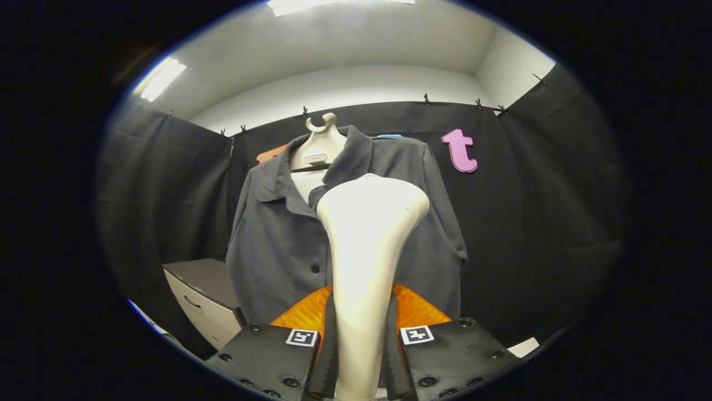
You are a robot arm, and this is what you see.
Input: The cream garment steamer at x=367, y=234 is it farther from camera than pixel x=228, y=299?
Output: no
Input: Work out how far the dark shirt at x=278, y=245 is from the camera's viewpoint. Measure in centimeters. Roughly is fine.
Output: 31
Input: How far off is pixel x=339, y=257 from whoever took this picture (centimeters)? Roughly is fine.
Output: 12
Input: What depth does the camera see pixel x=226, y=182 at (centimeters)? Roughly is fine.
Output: 115
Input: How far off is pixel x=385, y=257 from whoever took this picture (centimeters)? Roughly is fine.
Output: 12
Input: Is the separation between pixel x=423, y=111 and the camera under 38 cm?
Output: no
